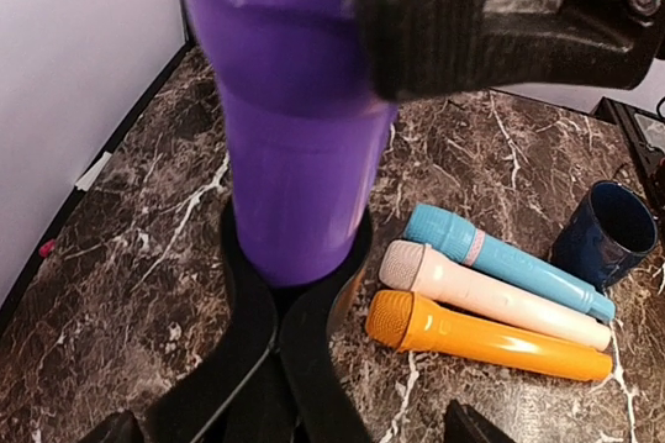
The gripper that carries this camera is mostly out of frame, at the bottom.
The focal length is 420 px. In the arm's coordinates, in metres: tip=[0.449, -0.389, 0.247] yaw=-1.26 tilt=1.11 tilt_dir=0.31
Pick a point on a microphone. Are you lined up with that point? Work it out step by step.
Microphone: pixel (413, 268)
Spot straight below the gripper: (292, 435)
Gap right in the image ≈ 0.100 m
Gap up in the image ≈ 0.158 m
Image right, in the arm's axes = (cos(yaw), sin(yaw)) = (cos(-1.26), sin(-1.26)) = (0.306, -0.952)
Image up, in the arm's axes = (-sin(yaw), cos(yaw)) = (0.952, 0.306)
Move = gap right × image right + gap up × image up = 0.100 × (0.306, -0.952) + 0.158 × (0.952, 0.306) = (0.181, -0.047) m
New position = tip + move = (0.449, -0.389) + (0.181, -0.047) = (0.630, -0.436) m
Length of the move = √(0.181² + (-0.047)²) = 0.187 m
Lined up (within 0.02 m)? 0.187 ≥ 0.02, so no
